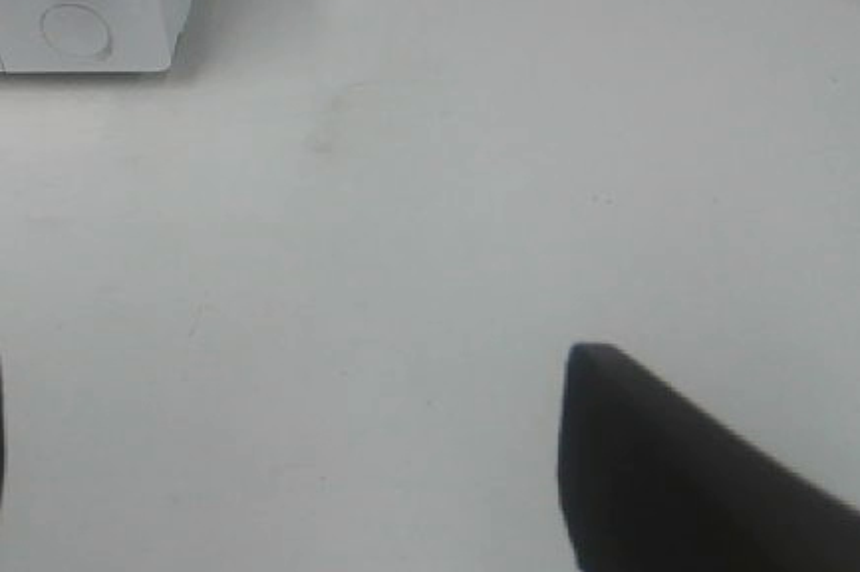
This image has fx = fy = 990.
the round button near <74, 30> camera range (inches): 20
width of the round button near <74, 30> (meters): 0.04
